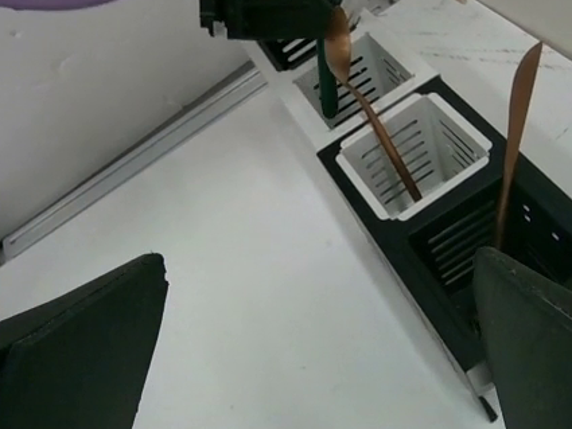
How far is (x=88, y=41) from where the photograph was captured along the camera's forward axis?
67.0cm

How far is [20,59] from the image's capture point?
65.0 cm

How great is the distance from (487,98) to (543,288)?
449 mm

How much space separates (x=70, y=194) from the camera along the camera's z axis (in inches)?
29.20

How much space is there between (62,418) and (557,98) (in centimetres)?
49.9

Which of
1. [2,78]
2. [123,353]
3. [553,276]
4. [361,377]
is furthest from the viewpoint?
[2,78]

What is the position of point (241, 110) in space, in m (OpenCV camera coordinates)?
(-0.053, -0.127, 0.652)

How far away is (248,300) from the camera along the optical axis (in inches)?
19.81

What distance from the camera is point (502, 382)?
0.395 ft

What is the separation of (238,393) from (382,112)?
26.2 centimetres

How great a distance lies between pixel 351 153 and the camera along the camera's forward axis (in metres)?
0.380

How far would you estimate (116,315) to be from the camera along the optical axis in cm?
12.0

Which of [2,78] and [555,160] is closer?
[555,160]

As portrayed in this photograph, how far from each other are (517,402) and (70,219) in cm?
64.9

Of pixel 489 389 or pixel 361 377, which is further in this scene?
pixel 361 377

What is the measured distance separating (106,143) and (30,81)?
135 mm

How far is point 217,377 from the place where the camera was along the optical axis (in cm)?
47.5

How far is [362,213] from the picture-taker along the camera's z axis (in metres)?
0.341

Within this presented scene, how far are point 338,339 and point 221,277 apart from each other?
143 millimetres

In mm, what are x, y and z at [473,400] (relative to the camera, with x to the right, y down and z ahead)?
(135, 134, 376)

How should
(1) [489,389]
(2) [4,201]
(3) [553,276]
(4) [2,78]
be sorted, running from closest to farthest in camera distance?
(3) [553,276] < (1) [489,389] < (4) [2,78] < (2) [4,201]

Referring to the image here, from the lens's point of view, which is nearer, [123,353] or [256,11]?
[123,353]

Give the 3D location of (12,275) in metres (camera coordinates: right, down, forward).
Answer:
(-0.324, 0.071, 0.668)
